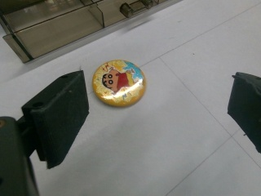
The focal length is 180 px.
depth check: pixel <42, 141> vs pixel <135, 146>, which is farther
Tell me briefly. Pixel <135, 146>, by depth.
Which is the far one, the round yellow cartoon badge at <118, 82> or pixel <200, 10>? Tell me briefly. Farther: pixel <200, 10>
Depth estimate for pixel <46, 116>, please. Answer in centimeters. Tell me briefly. Estimated at 6.5 centimetres.
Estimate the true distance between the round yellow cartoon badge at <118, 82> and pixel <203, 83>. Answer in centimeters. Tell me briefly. Roughly 7.5 centimetres in a straight line.
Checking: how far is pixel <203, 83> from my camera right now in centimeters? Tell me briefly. Roughly 15.3 centimetres from the viewpoint.
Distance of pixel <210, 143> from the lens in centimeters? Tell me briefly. Depth: 12.8 centimetres.
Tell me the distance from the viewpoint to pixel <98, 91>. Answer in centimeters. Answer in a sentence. The depth is 14.1 centimetres.
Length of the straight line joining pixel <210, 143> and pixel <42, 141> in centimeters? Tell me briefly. approx 11.3 centimetres
